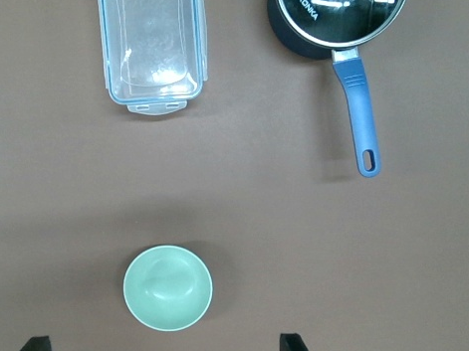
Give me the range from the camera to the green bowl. Around 626 millimeters.
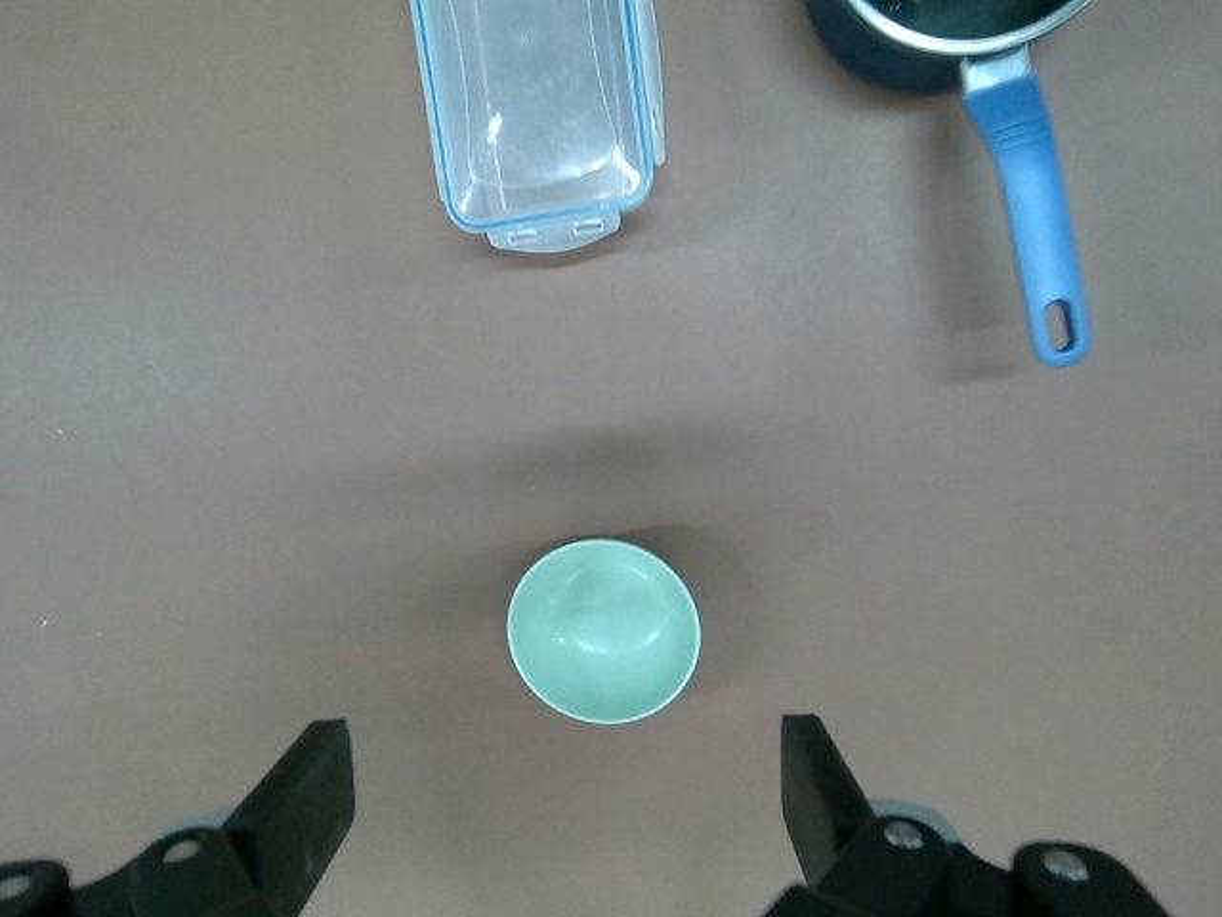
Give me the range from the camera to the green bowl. Around 557 millimeters.
